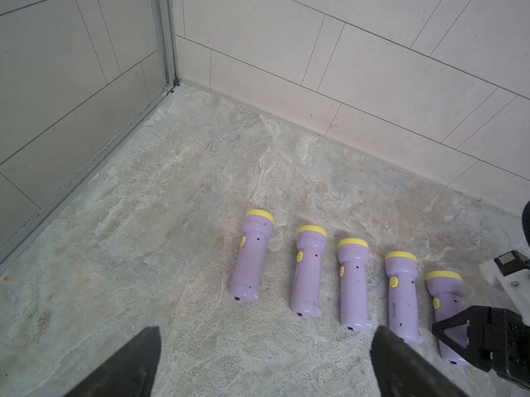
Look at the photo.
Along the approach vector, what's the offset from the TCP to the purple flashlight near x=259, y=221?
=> About 21.5 centimeters
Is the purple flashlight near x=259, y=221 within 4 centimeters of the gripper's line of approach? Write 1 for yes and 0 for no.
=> 0
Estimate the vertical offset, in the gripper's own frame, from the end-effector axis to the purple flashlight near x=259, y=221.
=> 7.2 centimeters down
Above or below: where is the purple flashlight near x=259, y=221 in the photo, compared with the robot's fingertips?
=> Above
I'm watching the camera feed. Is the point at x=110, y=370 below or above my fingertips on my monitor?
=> Below
